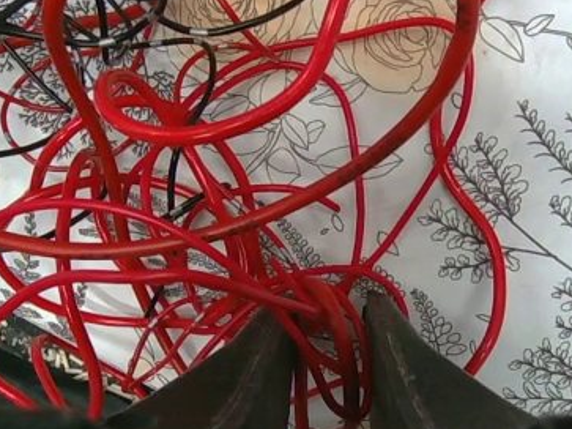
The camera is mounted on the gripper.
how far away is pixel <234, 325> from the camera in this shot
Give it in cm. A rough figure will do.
~16 cm
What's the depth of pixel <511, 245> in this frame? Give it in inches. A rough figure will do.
~5 in
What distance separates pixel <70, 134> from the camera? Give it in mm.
~160 mm
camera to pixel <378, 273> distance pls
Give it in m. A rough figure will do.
~0.15 m
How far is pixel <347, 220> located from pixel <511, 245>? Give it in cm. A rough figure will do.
~4 cm
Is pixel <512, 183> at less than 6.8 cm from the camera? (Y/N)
N
